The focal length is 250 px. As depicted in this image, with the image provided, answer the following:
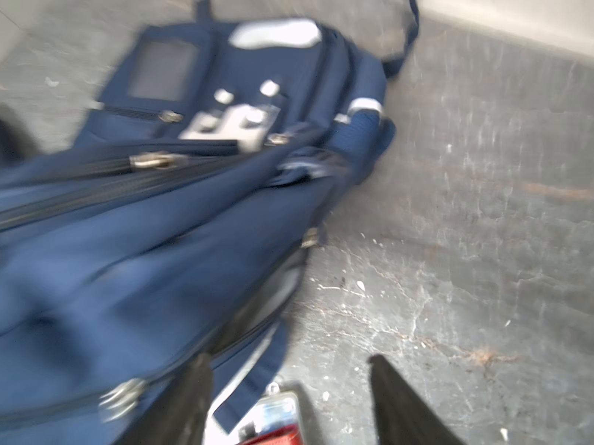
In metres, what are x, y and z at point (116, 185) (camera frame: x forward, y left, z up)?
(0.115, 0.084, 0.016)

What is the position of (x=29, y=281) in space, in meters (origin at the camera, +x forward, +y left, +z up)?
(0.107, 0.116, -0.024)

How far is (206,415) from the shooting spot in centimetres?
8.9

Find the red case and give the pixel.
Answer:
(276,438)

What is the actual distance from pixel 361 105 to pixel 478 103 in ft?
0.598

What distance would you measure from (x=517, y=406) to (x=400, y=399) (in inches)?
9.72

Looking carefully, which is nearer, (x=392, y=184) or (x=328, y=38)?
(x=328, y=38)

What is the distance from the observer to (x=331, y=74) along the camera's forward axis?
9.17 inches

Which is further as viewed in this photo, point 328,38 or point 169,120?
point 169,120

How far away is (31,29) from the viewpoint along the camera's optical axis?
0.444 metres

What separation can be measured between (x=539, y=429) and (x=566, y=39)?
0.394m

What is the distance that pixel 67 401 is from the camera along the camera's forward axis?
4.49 inches

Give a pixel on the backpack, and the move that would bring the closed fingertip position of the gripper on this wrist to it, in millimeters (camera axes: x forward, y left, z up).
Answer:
[141,250], offset (18, 70, 39)

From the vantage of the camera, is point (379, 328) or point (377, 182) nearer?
point (379, 328)

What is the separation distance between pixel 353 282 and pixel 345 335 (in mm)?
50

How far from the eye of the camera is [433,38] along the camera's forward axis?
327mm

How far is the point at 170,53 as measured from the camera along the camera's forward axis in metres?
0.309

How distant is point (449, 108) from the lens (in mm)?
299

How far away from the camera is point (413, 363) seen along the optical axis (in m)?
0.239
